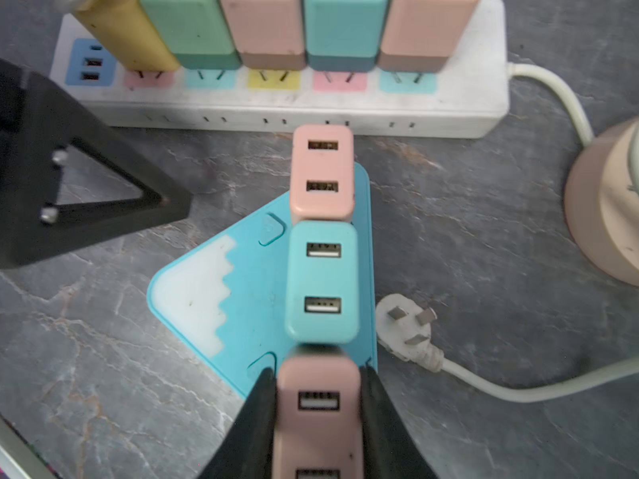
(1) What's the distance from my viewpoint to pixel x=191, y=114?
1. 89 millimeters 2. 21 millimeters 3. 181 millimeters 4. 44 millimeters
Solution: 3
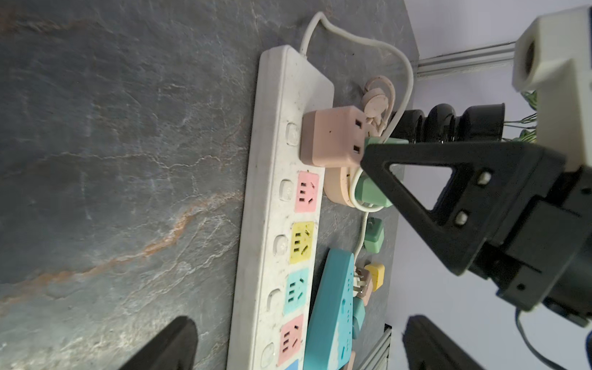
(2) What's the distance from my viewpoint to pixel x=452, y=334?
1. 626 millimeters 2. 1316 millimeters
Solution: 1
